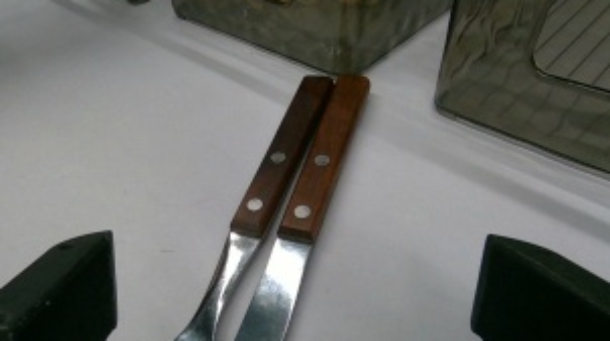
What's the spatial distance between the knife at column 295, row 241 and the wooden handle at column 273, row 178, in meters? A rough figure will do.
That's roughly 0.03 m.
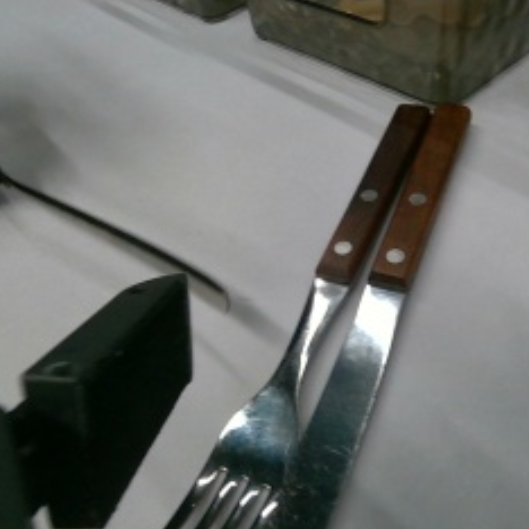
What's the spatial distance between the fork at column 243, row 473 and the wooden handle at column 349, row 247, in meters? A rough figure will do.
That's roughly 0.08 m.
